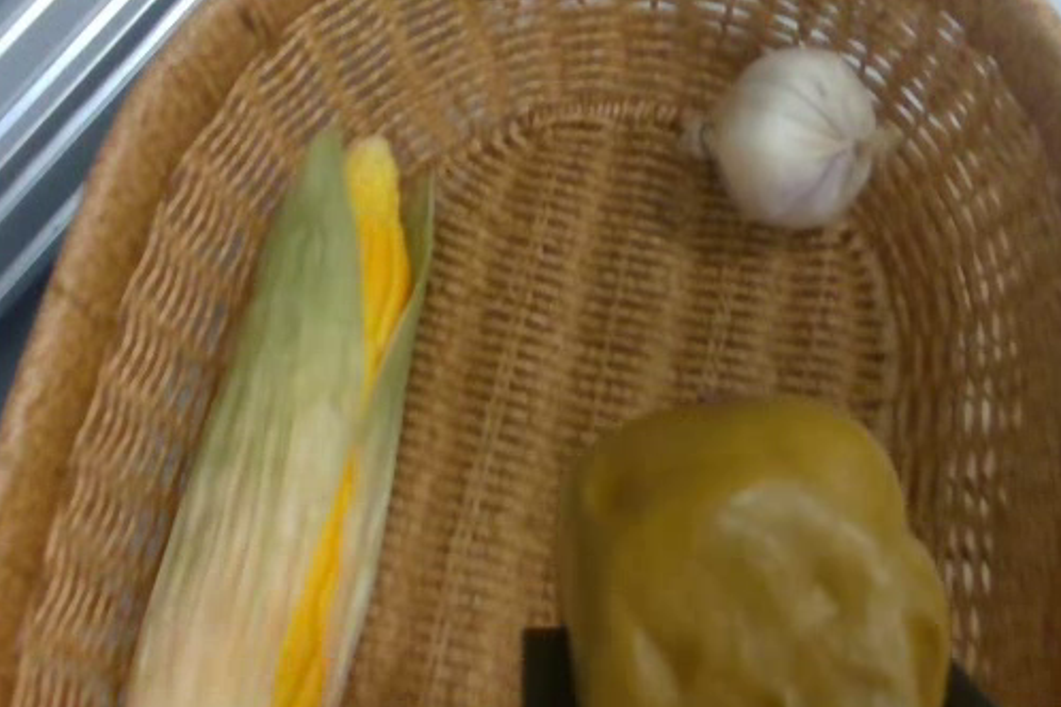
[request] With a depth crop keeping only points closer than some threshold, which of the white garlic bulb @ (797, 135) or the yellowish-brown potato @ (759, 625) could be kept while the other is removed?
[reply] The yellowish-brown potato
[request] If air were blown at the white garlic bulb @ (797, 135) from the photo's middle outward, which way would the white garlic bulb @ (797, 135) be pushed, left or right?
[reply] Right
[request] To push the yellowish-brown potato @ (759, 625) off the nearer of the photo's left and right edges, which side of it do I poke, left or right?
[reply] Left
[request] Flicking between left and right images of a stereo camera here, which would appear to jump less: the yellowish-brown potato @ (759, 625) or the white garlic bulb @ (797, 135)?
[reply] The white garlic bulb
